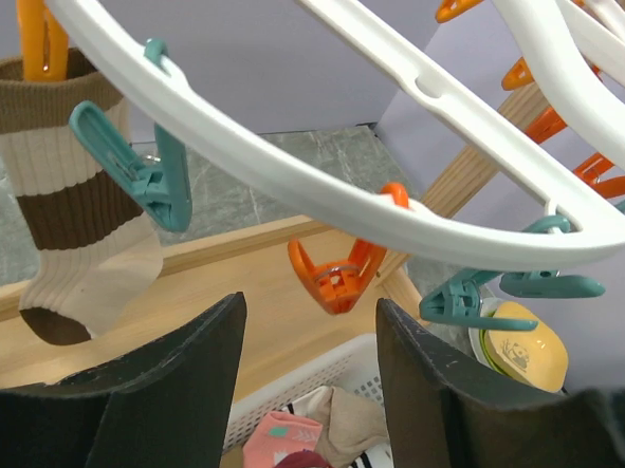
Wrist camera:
The sideways correction needed to align the end effector with the teal peg seen at 132,169 is 71 mm left.
Centering the tool tip on the brown-and-cream striped sock seen at 74,211 calls for a sideways translation of 147 mm left.
The left/right displacement of the orange peg seen at 338,280 relative to the tool tip is 10 mm right.
To be level with the teal peg seen at 132,169, the gripper must still advance 47 mm.
